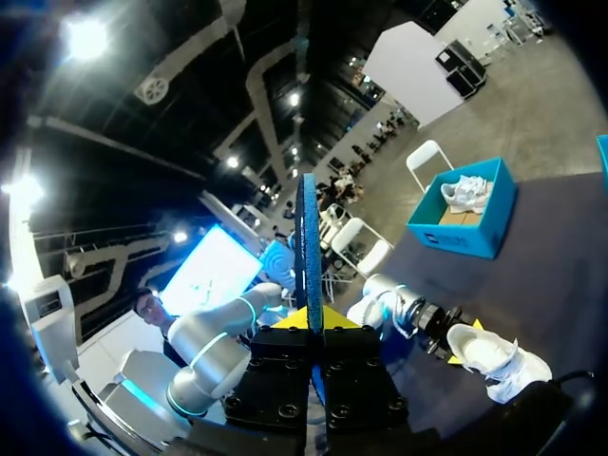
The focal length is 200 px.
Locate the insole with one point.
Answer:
(311, 257)

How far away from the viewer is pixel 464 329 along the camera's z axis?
29.6 centimetres

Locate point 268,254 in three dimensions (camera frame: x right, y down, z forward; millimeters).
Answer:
(-819, 342, 3267)

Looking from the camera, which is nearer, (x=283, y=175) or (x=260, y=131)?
(x=260, y=131)

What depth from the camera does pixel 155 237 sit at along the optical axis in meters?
4.883

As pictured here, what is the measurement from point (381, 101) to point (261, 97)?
4.037 metres

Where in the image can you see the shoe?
(494, 354)

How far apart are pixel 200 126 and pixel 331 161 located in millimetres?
4559

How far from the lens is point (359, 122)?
636.3 centimetres

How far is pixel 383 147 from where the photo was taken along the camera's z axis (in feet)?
21.565

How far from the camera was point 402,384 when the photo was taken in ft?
1.308

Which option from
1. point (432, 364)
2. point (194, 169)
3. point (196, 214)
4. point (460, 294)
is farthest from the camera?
point (196, 214)

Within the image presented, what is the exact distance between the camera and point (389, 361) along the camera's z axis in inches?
19.91

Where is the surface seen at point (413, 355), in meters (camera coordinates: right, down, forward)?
(0.277, 0.352, 0.449)

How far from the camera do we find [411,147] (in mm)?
4704

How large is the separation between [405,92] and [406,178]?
9.743ft

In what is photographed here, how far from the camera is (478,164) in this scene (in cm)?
50.6

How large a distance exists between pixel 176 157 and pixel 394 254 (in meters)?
5.538

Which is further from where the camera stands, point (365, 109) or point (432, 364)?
point (365, 109)
